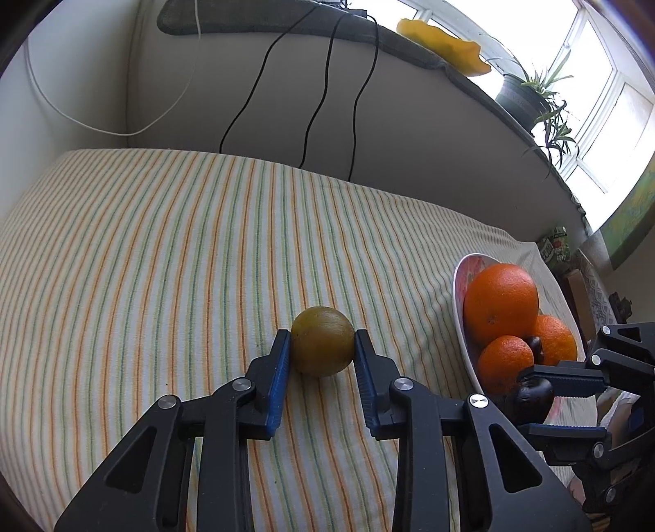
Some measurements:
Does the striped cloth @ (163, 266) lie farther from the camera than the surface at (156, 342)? yes
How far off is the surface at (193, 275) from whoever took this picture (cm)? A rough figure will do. I'd say 13 centimeters.
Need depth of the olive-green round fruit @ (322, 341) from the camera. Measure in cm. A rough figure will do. 11 centimeters.
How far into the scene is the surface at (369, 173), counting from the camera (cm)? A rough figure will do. Depth: 43 centimeters.
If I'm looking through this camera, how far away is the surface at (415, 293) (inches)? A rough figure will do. 7 inches, roughly.
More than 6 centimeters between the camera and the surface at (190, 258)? yes
